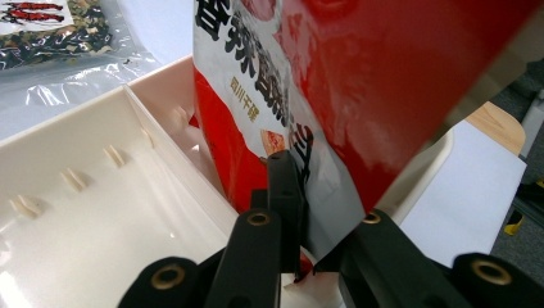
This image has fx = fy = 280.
the surface at (89,153) camera depth ... 16 centimeters
tub position in the image ... (95,212)
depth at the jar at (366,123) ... jar not found
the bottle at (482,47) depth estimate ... bottle not found
